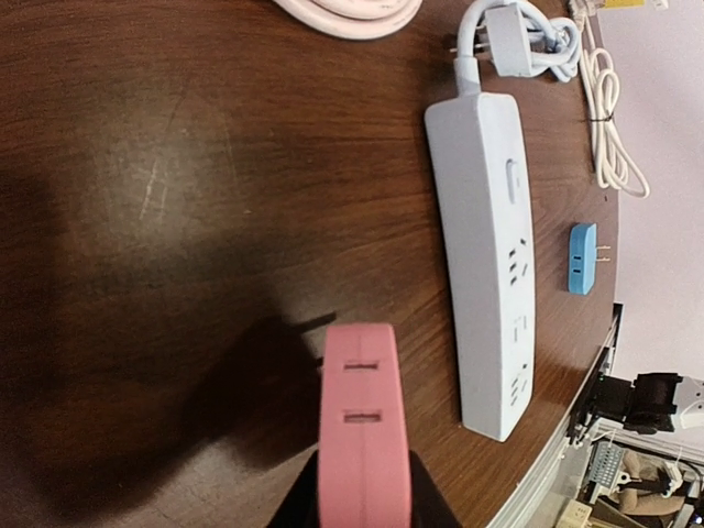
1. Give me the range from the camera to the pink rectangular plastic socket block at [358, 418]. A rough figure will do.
7 cm
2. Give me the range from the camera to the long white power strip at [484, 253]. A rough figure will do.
14 cm
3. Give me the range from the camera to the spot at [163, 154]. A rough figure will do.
8 cm
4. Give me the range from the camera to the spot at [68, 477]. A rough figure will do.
7 cm
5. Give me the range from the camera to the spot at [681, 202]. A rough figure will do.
47 cm
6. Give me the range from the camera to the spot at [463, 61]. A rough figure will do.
13 cm
